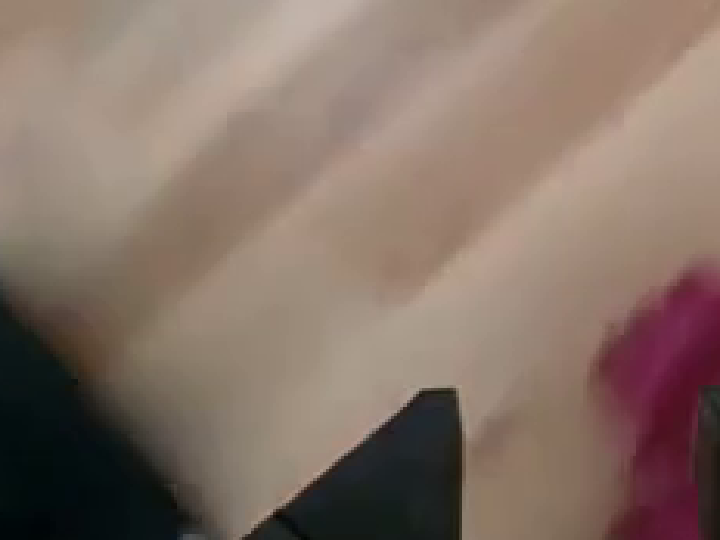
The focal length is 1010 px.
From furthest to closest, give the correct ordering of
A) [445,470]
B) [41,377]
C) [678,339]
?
[41,377] → [678,339] → [445,470]

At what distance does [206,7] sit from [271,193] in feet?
0.195

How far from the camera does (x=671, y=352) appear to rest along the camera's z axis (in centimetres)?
26.3

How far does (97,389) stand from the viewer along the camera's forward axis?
31.1 centimetres

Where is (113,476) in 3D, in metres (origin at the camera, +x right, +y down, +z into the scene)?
(-0.068, 0.058, 0.292)

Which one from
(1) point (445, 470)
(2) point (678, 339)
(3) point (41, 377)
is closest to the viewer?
(1) point (445, 470)

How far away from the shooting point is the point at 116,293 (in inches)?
12.21

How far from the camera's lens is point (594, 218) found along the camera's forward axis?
0.297 m

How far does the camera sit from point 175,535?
0.298 m

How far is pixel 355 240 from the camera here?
0.303m

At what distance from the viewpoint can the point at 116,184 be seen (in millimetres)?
310

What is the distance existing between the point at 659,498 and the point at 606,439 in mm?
41

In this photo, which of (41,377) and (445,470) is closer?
(445,470)

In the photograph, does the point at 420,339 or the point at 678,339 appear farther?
the point at 420,339

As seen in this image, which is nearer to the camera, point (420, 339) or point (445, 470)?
point (445, 470)

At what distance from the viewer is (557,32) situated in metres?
0.298

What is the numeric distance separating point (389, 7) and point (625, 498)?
0.536ft

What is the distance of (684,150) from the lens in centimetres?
29.4

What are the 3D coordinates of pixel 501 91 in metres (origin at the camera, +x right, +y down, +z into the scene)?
(0.043, -0.054, 0.300)

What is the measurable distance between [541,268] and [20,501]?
15.8 cm

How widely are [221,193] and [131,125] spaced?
1.33 inches

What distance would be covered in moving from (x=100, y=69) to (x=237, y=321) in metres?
0.086

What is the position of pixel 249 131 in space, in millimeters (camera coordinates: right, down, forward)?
(-32, -41, 307)
